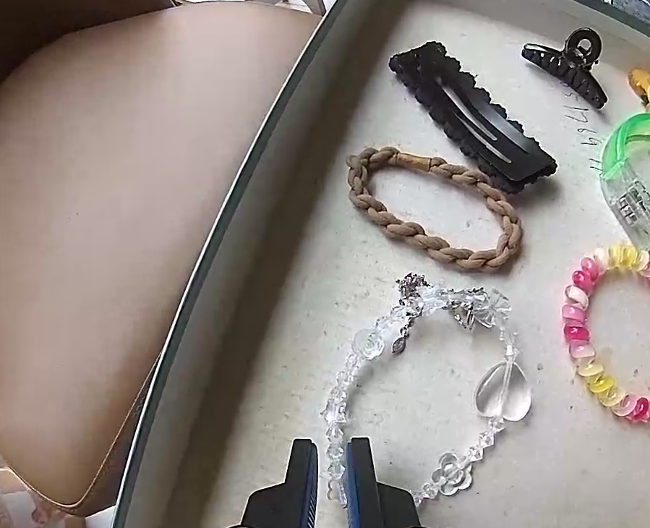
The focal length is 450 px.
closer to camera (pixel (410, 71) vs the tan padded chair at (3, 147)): Pixel (410, 71)
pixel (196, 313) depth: 13 cm
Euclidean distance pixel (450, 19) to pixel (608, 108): 9 cm
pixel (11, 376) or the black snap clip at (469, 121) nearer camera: The black snap clip at (469, 121)
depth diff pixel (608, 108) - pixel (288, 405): 3 cm
